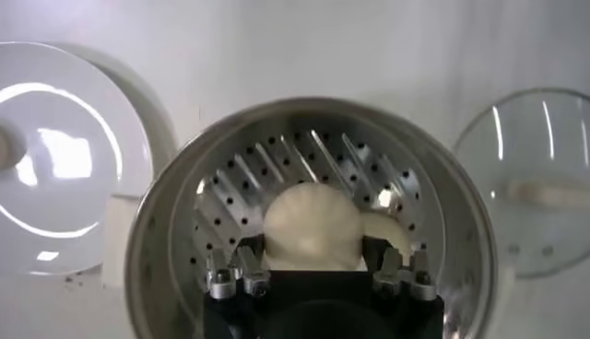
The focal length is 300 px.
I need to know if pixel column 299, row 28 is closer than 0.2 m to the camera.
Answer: No
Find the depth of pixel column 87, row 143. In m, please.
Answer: It's about 0.426 m away.
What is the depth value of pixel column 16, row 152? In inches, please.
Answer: 16.8 in.
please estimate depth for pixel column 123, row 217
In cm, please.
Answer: The depth is 24.9 cm.
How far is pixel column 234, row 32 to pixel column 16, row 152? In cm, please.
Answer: The distance is about 35.5 cm.
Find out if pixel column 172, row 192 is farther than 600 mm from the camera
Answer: No
